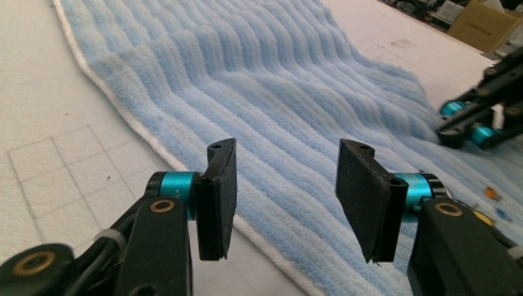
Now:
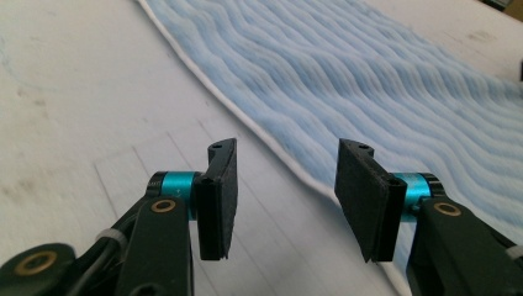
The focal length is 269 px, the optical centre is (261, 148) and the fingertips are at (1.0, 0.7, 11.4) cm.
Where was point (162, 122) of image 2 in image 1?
[83, 116]
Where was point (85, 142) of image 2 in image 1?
[1, 133]
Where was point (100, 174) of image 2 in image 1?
[13, 160]
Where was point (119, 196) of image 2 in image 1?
[29, 178]
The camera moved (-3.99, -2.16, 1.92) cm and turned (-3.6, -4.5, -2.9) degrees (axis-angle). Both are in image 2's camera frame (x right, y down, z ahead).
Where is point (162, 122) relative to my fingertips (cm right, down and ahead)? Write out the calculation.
Same point in image 1: (83, 116)
Lens distortion: small
With the camera's turn undone = (83, 116) rotated by (3.6, 4.5, 2.9) degrees = (112, 92)
Shift in x = 112 − 162 = -50 px
Pixels from centre = 112 − 261 = -149 px
Depth = (focal length × move right − pixels from centre × move ahead) / shift = (269 × (-3.99) − (-149) × 1.92) / (-50) = (-1073.31 − (-286.08)) / (-50) = -787.23 / (-50) = 15.7 cm
Right of the camera = (x − centre x) × depth / focal length = (162 − 261) × 15.7 / 269 = -5.8 cm
Down from the camera = (y − centre y) × depth / focal length = (122 − 148) × 15.7 / 269 = -1.5 cm
From the fingertips = (right, down, depth) − fingertips = (-5.8, -1.5, 15.7) − (1.0, 0.7, 11.4) = (-6.8, -2.2, 4.3) cm
If I closed now, would that point be between the fingertips? no
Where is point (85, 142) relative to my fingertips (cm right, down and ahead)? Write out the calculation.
Same point in image 1: (1, 133)
Lens distortion: small
With the camera's turn undone = (1, 133) rotated by (3.6, 4.5, 2.9) degrees = (39, 106)
Shift in x = 39 − 85 = -46 px
Pixels from centre = 39 − 261 = -222 px
Depth = (focal length × move right − pixels from centre × move ahead) / shift = (269 × (-3.99) − (-222) × 1.92) / (-46) = (-1073.31 − (-426.24)) / (-46) = -647.07 / (-46) = 14.1 cm
Right of the camera = (x − centre x) × depth / focal length = (85 − 261) × 14.1 / 269 = -9.2 cm
Down from the camera = (y − centre y) × depth / focal length = (142 − 148) × 14.1 / 269 = -0.3 cm
From the fingertips = (right, down, depth) − fingertips = (-9.2, -0.3, 14.1) − (1.0, 0.7, 11.4) = (-10.2, -1.0, 2.7) cm
If I closed now, would that point be between the fingertips? no
